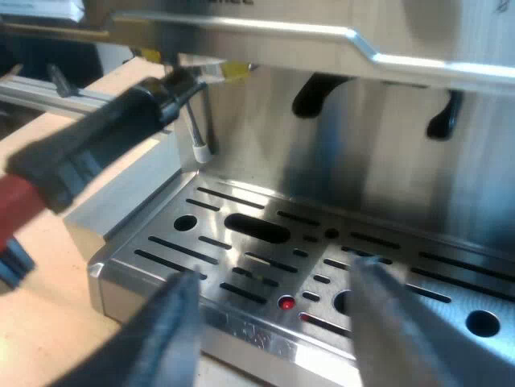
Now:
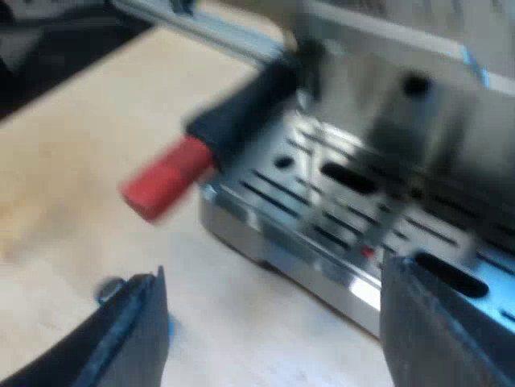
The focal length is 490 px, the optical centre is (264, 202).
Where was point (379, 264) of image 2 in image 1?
[303, 316]
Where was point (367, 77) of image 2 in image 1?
[261, 117]
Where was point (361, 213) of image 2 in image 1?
[276, 262]
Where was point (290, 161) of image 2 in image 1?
[192, 221]
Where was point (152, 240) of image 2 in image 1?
[34, 338]
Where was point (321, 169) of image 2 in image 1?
[228, 224]
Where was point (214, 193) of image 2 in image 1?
[101, 266]
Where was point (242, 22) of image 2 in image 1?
hidden
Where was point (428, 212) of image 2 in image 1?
[347, 250]
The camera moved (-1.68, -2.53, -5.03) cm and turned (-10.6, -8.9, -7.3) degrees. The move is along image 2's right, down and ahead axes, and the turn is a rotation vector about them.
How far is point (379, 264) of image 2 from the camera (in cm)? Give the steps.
Match in image 1: (303, 316)
Lens distortion: small
Without the rotation = (303, 316) rotated by (10.6, 8.9, 7.3) degrees = (370, 234)
Disparity in y = 234 − 264 = -30 px
Pixels from centre = 234 − 202 = 32 px
Depth = (focal length × move down − pixels from centre × move ahead) / disparity = (490 × (-2.53) − 32 × (-5.03)) / (-30) = (-1239.7 − (-160.96)) / (-30) = -1078.74 / (-30) = 36.0 cm
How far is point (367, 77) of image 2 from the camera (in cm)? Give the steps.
Match in image 1: (261, 117)
Lens distortion: small
Without the rotation = (261, 117) rotated by (10.6, 8.9, 7.3) degrees = (357, 23)
Disparity in y = 23 − 77 = -54 px
Pixels from centre = 23 − 202 = -179 px
Depth = (focal length × move down − pixels from centre × move ahead) / disparity = (490 × (-2.53) − (-179) × (-5.03)) / (-54) = (-1239.7 − 900.37) / (-54) = -2140.07 / (-54) = 39.6 cm
